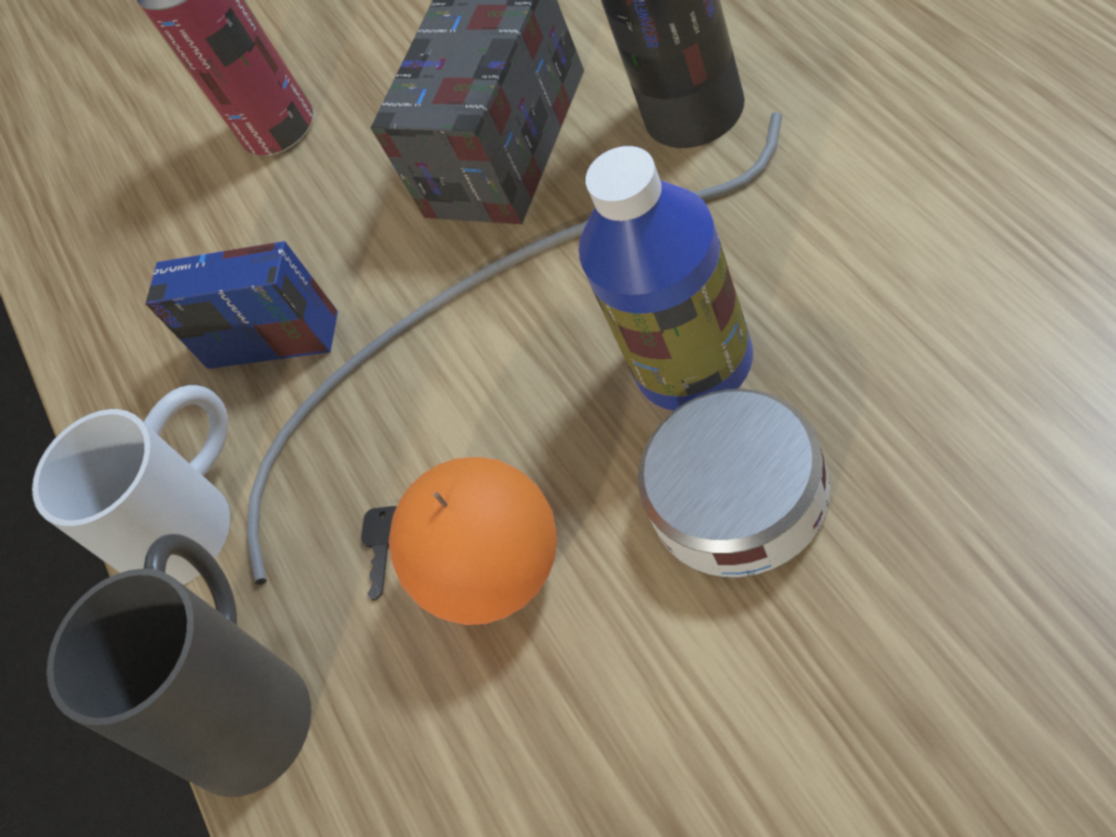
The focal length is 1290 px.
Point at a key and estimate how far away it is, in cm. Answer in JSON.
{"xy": [378, 543], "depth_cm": 66.0}
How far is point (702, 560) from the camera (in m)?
0.581
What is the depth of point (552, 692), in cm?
59.2
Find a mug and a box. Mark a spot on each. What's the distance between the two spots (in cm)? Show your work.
Mug: pixel (211, 693), depth ≈ 54.9 cm
Box: pixel (243, 305), depth ≈ 70.6 cm
Gap across the image ≈ 18.0 cm
Depth gap = 70.6 - 54.9 = 15.7 cm
Straight-line distance = √(gap across the image² + depth gap²) = √(18.0² + 15.7²) = 23.9 cm
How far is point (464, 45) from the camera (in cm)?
72.2
